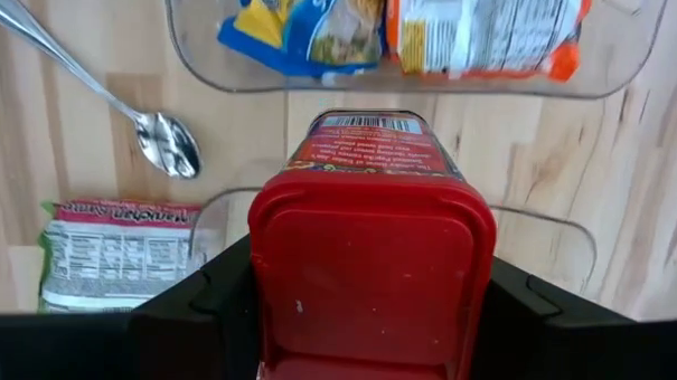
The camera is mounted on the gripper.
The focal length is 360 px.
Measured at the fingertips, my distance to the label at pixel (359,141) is 3.2 cm.
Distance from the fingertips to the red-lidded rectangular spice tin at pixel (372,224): 4.3 cm.
